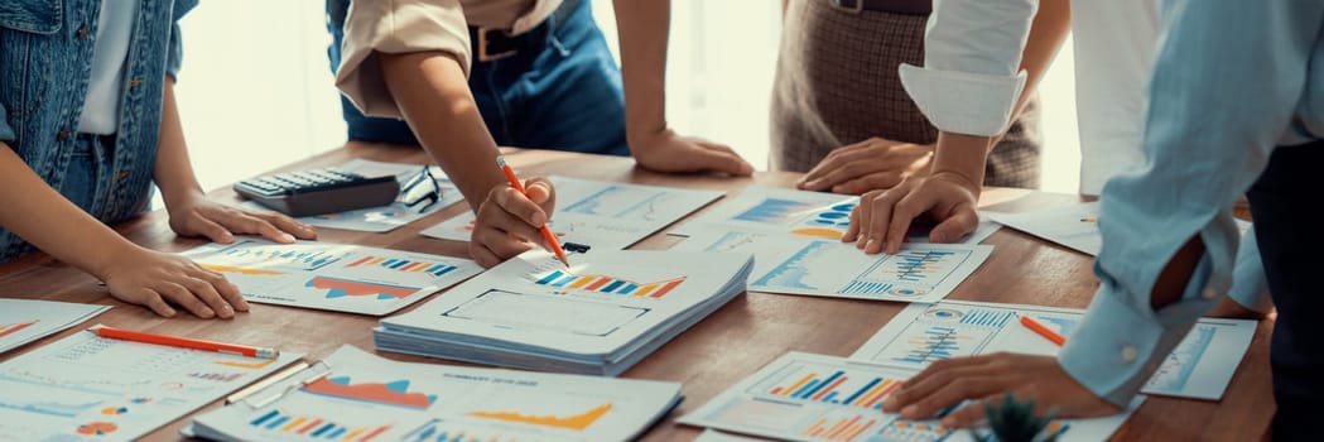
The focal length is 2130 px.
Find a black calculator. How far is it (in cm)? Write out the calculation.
Position in the image: (319, 191)
Edges: (235, 191), (399, 191)
Size in the image = 399 - 235 = 164 px
Real size ≈ 16.7 cm
Depth = focal length · real size / size in the image = 2130 · 16.7 / 164 = 216.9 cm
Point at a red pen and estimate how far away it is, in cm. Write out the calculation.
Position in the image: (186, 342)
Edges: (92, 330), (279, 354)
Size in the image = √((279 - 92)² + (354 - 330)²) = 189 px
Real size ≈ 15.3 cm
Depth = focal length · real size / size in the image = 2130 · 15.3 / 189 = 172.4 cm
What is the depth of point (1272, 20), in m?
1.396
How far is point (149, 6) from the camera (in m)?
2.117
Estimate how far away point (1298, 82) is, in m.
1.414
